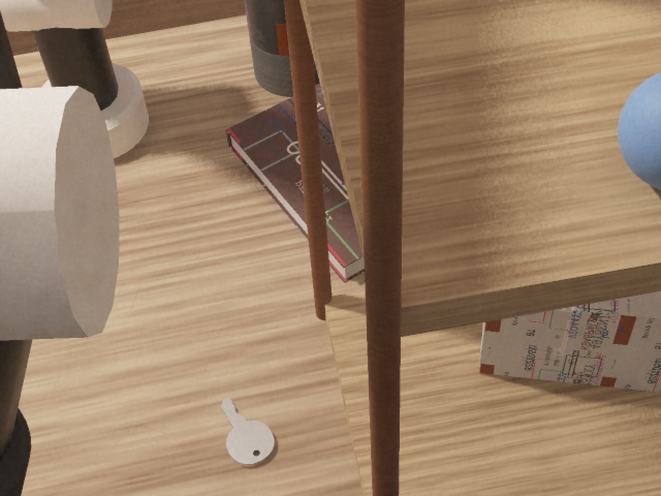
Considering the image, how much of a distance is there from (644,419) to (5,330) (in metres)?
0.43

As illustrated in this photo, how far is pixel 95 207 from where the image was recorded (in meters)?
0.24

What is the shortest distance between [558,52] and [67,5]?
0.35 m

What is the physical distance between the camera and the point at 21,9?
638mm

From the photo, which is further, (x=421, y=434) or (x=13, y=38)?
(x=13, y=38)

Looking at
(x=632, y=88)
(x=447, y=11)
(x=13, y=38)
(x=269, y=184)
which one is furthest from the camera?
(x=13, y=38)

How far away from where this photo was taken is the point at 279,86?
763mm

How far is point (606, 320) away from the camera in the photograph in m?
0.54

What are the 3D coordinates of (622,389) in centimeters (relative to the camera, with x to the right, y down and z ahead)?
(16.3, 7.9, 59.2)

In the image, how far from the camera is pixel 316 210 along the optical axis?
565 mm

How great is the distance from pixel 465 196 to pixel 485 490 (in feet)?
0.84

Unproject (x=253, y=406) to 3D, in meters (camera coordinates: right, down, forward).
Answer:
(-0.045, 0.092, 0.615)

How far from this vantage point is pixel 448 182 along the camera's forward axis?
14.04 inches

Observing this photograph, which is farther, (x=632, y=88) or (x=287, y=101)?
(x=287, y=101)

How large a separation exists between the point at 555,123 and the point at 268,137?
37.3 cm

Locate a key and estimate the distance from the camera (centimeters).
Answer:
(247, 438), 59.8 centimeters

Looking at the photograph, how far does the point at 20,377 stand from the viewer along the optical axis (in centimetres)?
26.3

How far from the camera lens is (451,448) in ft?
1.88
